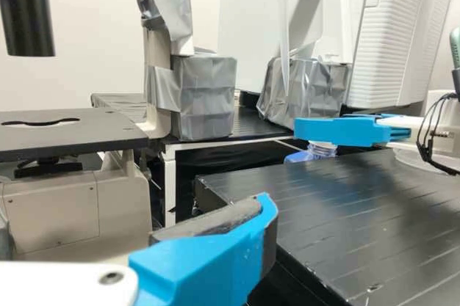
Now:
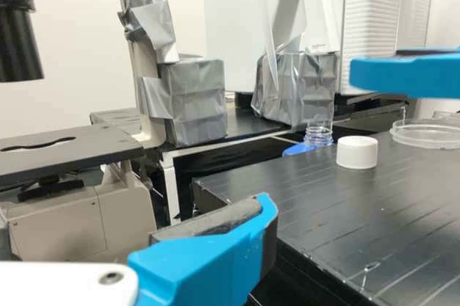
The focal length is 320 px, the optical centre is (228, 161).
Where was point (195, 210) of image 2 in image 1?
[194, 208]
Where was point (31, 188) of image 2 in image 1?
[30, 166]
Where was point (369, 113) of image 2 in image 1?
hidden
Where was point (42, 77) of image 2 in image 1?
[53, 55]
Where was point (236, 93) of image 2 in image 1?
[241, 91]
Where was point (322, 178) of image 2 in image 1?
[326, 190]
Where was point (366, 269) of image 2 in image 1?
[369, 290]
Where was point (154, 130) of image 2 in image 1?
[160, 121]
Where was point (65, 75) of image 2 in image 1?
[70, 52]
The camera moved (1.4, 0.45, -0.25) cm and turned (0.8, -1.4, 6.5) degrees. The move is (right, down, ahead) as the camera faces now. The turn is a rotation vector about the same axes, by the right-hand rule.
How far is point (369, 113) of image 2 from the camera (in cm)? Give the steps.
In image 1: hidden, so can't triangulate
Depth by eye ~ 67.2 cm
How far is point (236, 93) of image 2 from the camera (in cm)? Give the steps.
In image 1: (241, 91)
Lens distortion: small
Corrected for the turn = (241, 91) rotated by (-0.8, 1.4, -6.5) degrees = (241, 94)
Disparity in x = 241 - 236 = 5 px, too small to triangulate
Depth by eye ~ 77.1 cm
